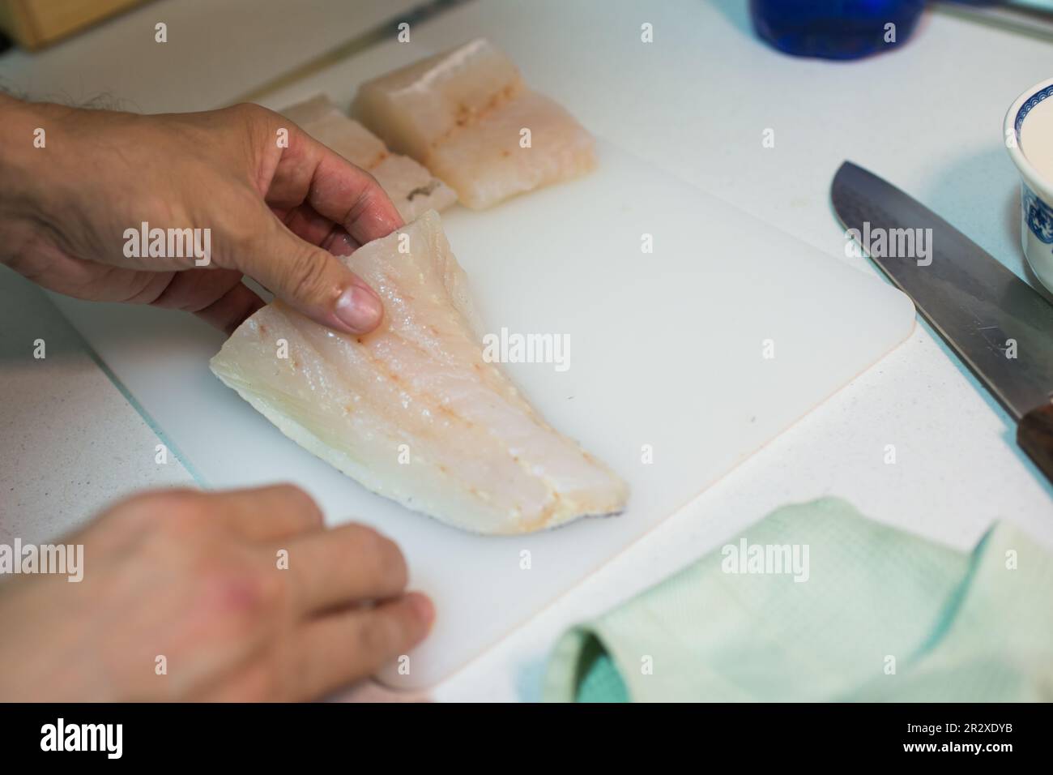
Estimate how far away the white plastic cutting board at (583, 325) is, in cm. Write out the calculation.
Opposite edges: (387, 677), (903, 297)
Actual size ≈ 24.0 cm
Size in pixels = sqrt((903 - 387)^2 + (677 - 297)^2) = 641 px
Focal length ≈ 1510 px
Distance from the camera = focal length * actual size / size in pixels = 1510 * 24.0 / 641 = 56.5 cm
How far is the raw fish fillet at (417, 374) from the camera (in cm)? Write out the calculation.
Opposite edges: (356, 250), (551, 529)
Actual size ≈ 12.0 cm
Size in pixels = sqrt((551 - 356)^2 + (529 - 250)^2) = 340 px
Distance from the camera = focal length * actual size / size in pixels = 1510 * 12.0 / 340 = 53.3 cm
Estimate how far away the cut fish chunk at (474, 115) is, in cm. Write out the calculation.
Opposite edges: (352, 105), (595, 165)
Actual size ≈ 11.2 cm
Size in pixels = sqrt((595 - 352)^2 + (165 - 105)^2) = 250 px
Distance from the camera = focal length * actual size / size in pixels = 1510 * 11.2 / 250 = 67.6 cm
